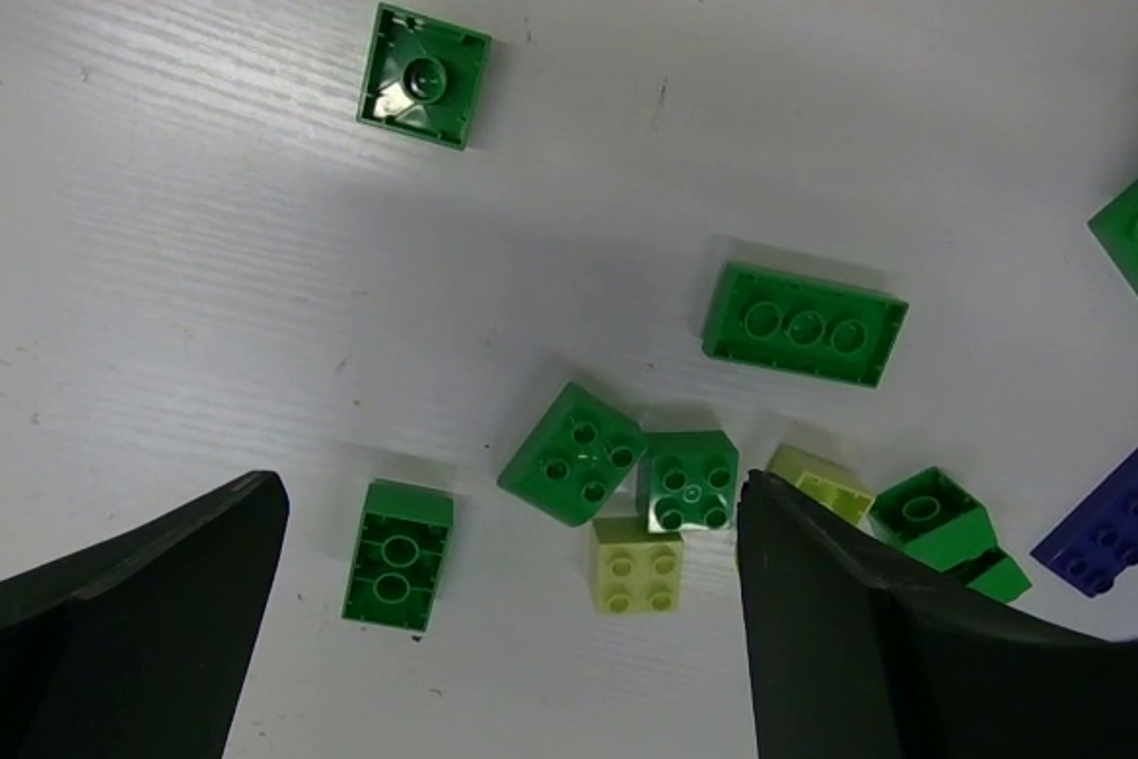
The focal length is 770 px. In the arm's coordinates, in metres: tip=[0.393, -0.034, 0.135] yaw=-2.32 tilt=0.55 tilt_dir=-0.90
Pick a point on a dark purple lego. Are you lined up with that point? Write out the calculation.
Dark purple lego: at (1088, 551)
Spot straight below the gripper: (467, 337)
Offset right in the image ≈ 0.249 m
Offset up in the image ≈ -0.090 m
Image right, in the arm's axes = (cos(yaw), sin(yaw)) = (cos(-2.32), sin(-2.32)) = (-0.681, -0.732)
Image up, in the arm's axes = (-sin(yaw), cos(yaw)) = (0.732, -0.681)
Move = offset right · image right + offset up · image up = 0.249 · (-0.681, -0.732) + (-0.090) · (0.732, -0.681) = (-0.235, -0.121) m
Target = tip + move = (0.393, -0.034) + (-0.235, -0.121) = (0.158, -0.155) m
Distance to move = √((-0.235)² + (-0.121)²) = 0.264 m
Lined up (within 0.02 m)? 0.264 ≥ 0.02, so no
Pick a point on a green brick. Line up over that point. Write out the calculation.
Green brick: at (781, 322)
Spot straight below the gripper: (467, 337)
Offset right in the image ≈ 0.104 m
Offset up in the image ≈ 0.008 m
Image right, in the arm's axes = (cos(yaw), sin(yaw)) = (cos(-2.32), sin(-2.32)) = (-0.681, -0.732)
Image up, in the arm's axes = (-sin(yaw), cos(yaw)) = (0.732, -0.681)
Move = offset right · image right + offset up · image up = 0.104 · (-0.681, -0.732) + 0.008 · (0.732, -0.681) = (-0.065, -0.082) m
Target = tip + move = (0.393, -0.034) + (-0.065, -0.082) = (0.328, -0.116) m
Distance to move = √((-0.065)² + (-0.082)²) = 0.105 m
Already lined up (within 0.02 m)? 0.105 ≥ 0.02, so no
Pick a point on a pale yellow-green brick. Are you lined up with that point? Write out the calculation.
Pale yellow-green brick: at (635, 565)
Spot straight below the gripper: (467, 337)
Offset right in the image ≈ 0.059 m
Offset up in the image ≈ -0.082 m
Image right, in the arm's axes = (cos(yaw), sin(yaw)) = (cos(-2.32), sin(-2.32)) = (-0.681, -0.732)
Image up, in the arm's axes = (-sin(yaw), cos(yaw)) = (0.732, -0.681)
Move = offset right · image right + offset up · image up = 0.059 · (-0.681, -0.732) + (-0.082) · (0.732, -0.681) = (-0.100, 0.013) m
Target = tip + move = (0.393, -0.034) + (-0.100, 0.013) = (0.293, -0.021) m
Distance to move = √((-0.100)² + 0.013²) = 0.101 m
Lined up (within 0.02 m)? 0.101 ≥ 0.02, so no
